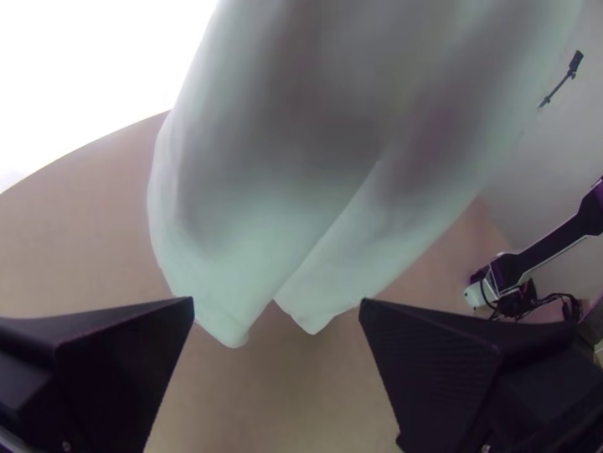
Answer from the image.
The range from the camera to the surface at (437, 283) is 52 cm.
The surface at (380, 415) sits 36 cm from the camera.
Of the surface at (521, 242) and the surface at (38, 307), the one farther from the camera is the surface at (521, 242).
The camera sees the surface at (110, 101) at a depth of 47 cm.
The estimated depth of the surface at (316, 381) from the camera is 36 cm.
